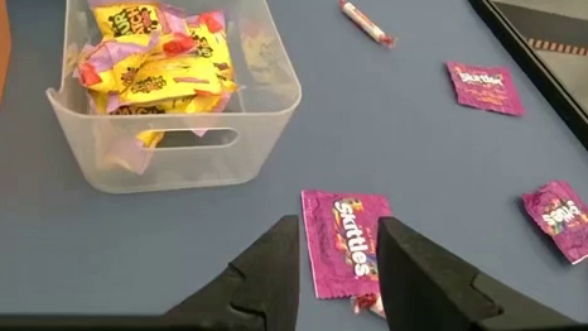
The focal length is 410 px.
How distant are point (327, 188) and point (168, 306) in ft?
0.470

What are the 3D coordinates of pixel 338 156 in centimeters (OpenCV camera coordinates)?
(3.8, -0.8, 34.6)

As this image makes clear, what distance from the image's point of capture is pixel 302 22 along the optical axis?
455 mm

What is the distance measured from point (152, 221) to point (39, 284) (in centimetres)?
6.9

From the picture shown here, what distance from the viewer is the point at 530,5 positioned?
9.621 ft

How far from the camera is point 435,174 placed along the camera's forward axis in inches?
14.25

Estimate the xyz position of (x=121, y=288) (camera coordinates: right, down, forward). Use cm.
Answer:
(-9.9, 7.1, 23.8)

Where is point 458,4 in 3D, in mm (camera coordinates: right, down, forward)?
(242, -236, 590)

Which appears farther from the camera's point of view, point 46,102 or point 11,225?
point 46,102

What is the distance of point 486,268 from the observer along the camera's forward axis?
31.3cm

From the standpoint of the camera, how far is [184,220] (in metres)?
0.275

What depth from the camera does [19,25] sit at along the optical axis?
1.124 feet

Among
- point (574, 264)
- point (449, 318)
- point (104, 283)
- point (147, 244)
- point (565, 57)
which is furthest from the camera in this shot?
point (565, 57)

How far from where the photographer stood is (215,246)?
0.881 ft

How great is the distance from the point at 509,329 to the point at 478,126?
0.411m

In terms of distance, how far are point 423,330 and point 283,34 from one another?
0.396m

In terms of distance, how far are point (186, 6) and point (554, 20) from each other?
131.20 inches

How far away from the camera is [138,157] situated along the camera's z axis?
0.248 metres

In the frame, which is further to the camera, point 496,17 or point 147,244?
point 496,17

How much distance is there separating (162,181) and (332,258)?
0.415 ft

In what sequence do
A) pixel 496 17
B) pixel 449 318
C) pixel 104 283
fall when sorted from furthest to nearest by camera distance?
pixel 496 17, pixel 104 283, pixel 449 318

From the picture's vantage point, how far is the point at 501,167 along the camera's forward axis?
1.286ft

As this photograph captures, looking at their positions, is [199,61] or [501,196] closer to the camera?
[199,61]
